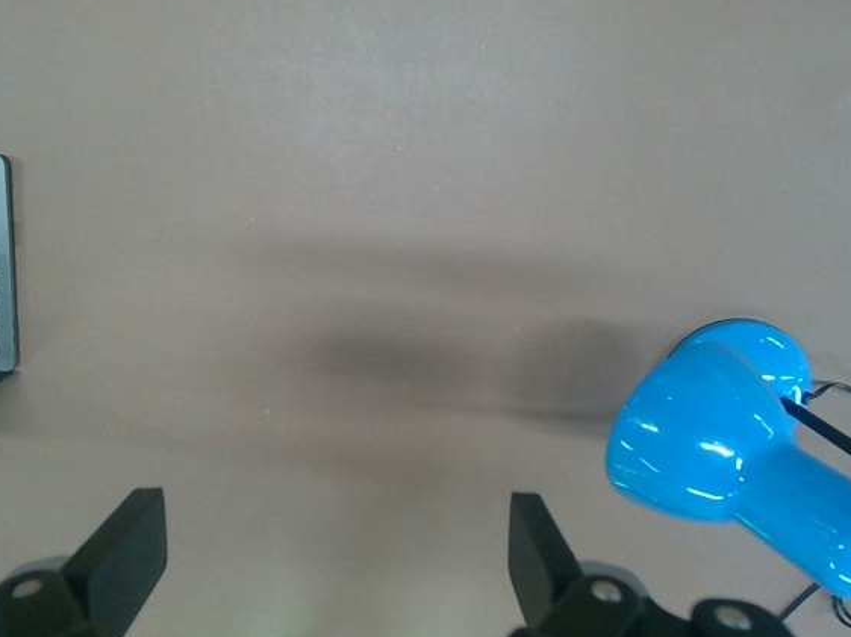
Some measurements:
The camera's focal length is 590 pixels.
**Question:** Need depth of the blue desk lamp @ (703, 448) from the camera. (in millimetres) Roughly is fine. Tell me briefly.
**Answer:** That's 320 mm.

**Question:** State the lateral offset of the blue desk lamp @ (703, 448) with respect to the gripper tips. (in millimetres) Roughly is fine. Tell me briefly.
**Answer:** Should be 189 mm right.

